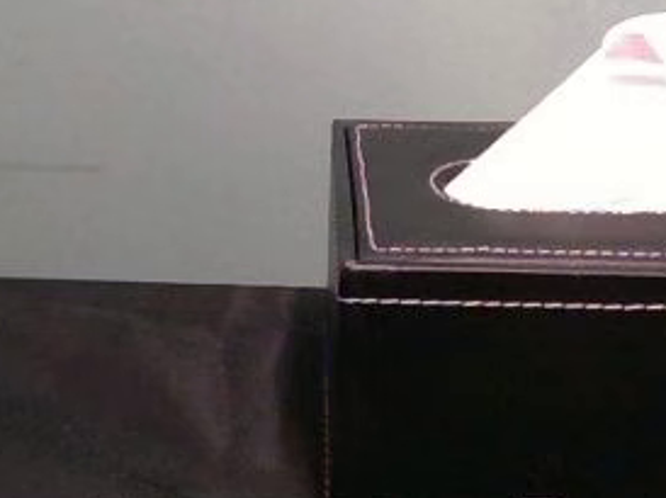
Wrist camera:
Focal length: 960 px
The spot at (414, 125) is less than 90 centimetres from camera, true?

Yes.

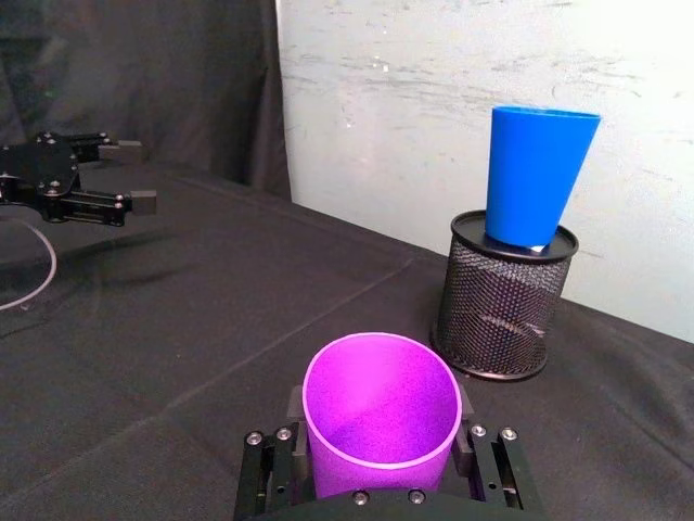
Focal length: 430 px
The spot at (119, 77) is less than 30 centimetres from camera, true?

No.

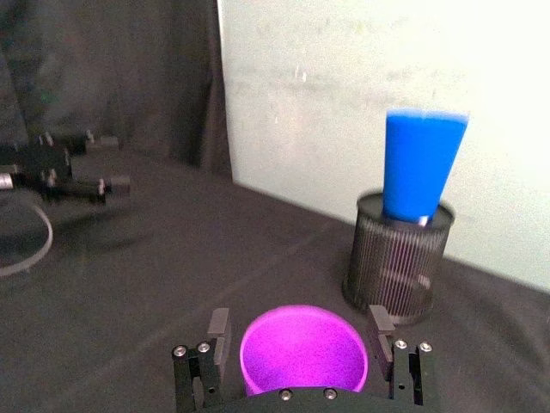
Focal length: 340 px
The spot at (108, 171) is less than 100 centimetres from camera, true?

Yes.

